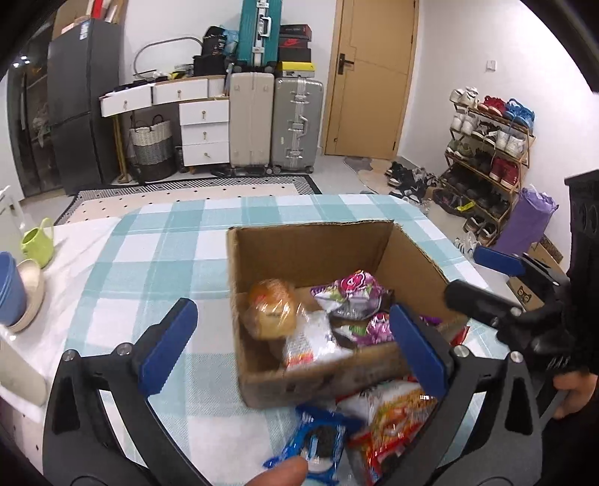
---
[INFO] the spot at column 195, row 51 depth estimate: 1.61m
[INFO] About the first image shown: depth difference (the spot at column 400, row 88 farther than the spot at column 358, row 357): 2.37m
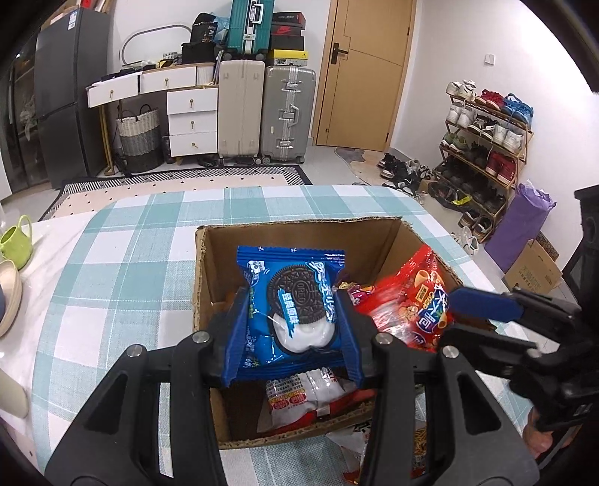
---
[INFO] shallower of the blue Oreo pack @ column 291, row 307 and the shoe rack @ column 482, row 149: The blue Oreo pack
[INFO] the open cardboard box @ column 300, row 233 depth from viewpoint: 0.24m
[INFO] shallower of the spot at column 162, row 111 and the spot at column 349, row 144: The spot at column 162, row 111
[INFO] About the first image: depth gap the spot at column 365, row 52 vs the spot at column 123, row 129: 0.38m
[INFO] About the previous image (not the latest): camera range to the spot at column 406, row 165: 2.82m
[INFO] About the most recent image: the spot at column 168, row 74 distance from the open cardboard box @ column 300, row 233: 2.03m
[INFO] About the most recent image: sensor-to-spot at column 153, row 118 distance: 1.61m
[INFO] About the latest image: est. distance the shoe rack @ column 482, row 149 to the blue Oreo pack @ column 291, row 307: 2.42m
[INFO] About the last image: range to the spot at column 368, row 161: 2.47m
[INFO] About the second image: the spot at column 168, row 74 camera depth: 1.35m
